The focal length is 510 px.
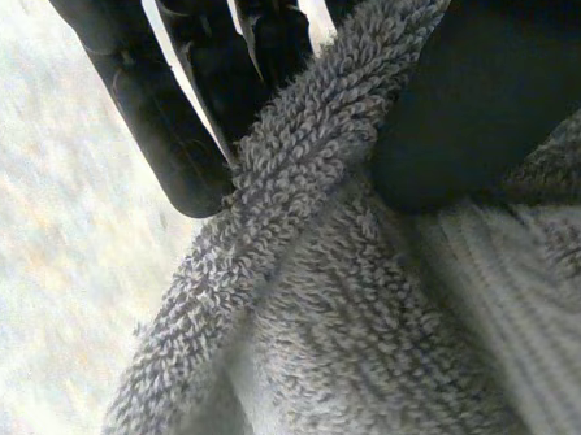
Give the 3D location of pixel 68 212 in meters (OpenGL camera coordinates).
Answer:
(-0.208, 0.005, -0.501)

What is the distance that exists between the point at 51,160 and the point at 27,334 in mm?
165

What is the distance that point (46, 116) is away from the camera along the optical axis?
486 mm

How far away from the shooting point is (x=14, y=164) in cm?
48.3

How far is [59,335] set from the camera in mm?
511

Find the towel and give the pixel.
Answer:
(351,387)

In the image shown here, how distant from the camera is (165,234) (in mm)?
529

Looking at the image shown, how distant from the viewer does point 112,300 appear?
52.1 cm

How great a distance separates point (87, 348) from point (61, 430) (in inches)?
3.30

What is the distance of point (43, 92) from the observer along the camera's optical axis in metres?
0.483

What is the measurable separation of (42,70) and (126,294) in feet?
0.733

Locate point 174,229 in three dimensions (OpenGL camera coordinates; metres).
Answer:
(-0.116, -0.012, -0.531)

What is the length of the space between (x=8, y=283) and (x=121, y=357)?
4.95 inches

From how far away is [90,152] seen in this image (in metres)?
0.500

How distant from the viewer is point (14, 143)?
482 mm
